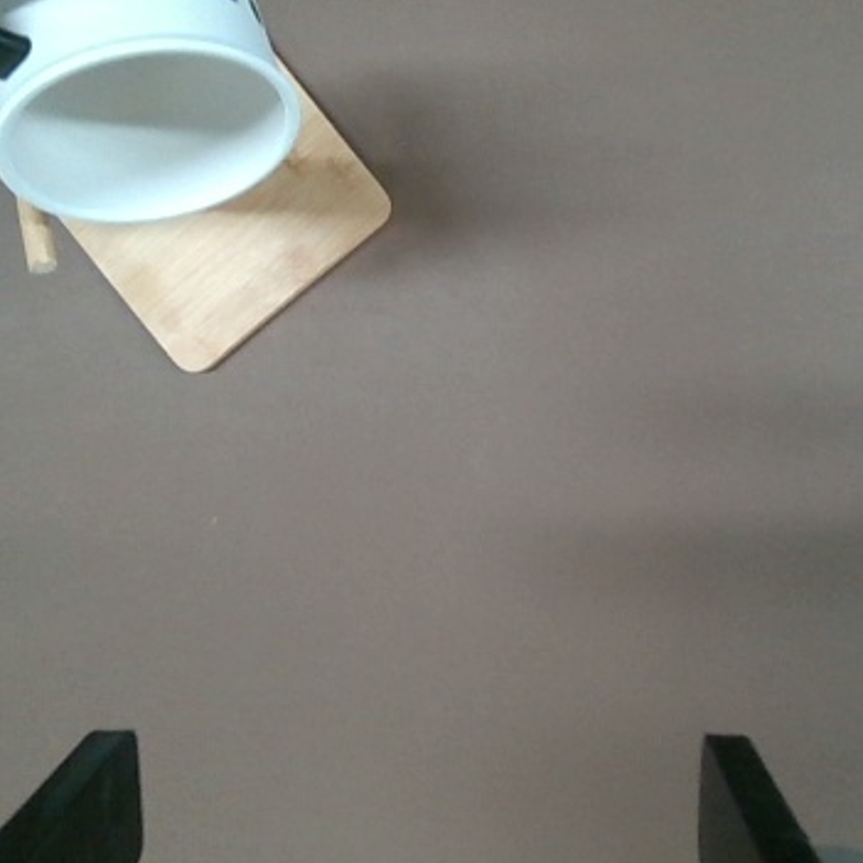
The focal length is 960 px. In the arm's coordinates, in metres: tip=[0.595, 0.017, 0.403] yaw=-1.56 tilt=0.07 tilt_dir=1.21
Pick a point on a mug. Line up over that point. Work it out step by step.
Mug: pixel (143, 60)
Spot straight below the gripper: (508, 487)
Offset right in the picture ≈ -0.099 m
Offset up in the picture ≈ 0.168 m
Picture right, in the arm's axes = (cos(yaw), sin(yaw)) = (cos(-1.56), sin(-1.56)) = (0.011, -1.000)
Picture up, in the arm's axes = (-sin(yaw), cos(yaw)) = (1.000, 0.011)
Move = offset right × picture right + offset up × picture up = -0.099 × (0.011, -1.000) + 0.168 × (1.000, 0.011) = (0.167, 0.101) m
Target = tip + move = (0.595, 0.017) + (0.167, 0.101) = (0.762, 0.118) m
Distance to move = √(0.167² + 0.101²) = 0.195 m
Lined up to begin with (within 0.02 m)? 0.195 ≥ 0.02, so no
